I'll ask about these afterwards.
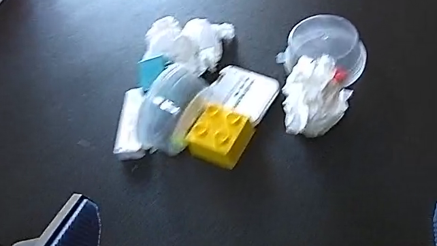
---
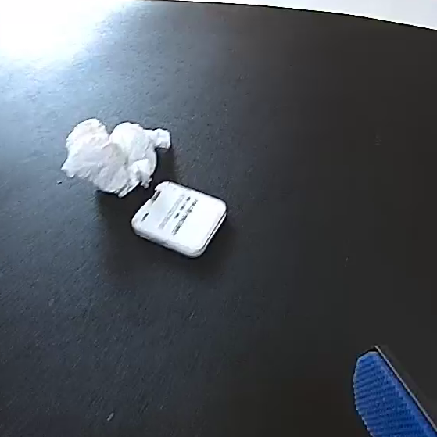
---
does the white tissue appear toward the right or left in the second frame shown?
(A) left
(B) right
A
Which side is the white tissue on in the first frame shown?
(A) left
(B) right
B
